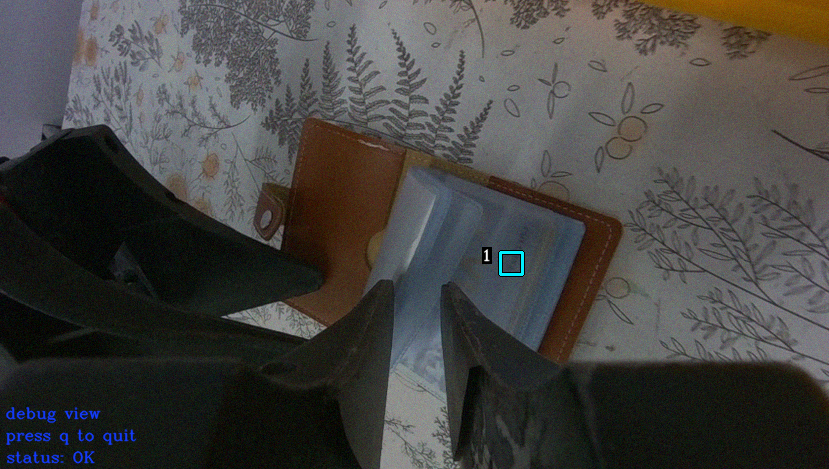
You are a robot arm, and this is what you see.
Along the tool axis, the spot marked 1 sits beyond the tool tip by 0.8 cm.
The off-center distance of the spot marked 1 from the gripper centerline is 3.3 cm right.
